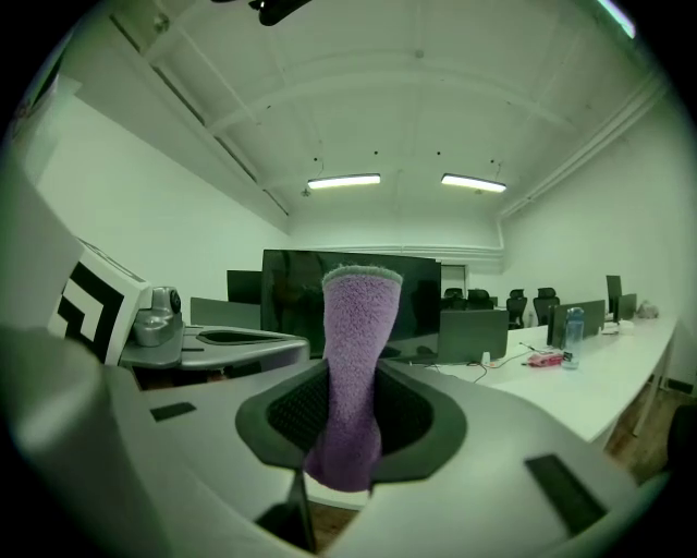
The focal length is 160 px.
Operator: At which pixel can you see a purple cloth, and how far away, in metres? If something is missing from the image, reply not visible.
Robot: 354,371, 0.09 m
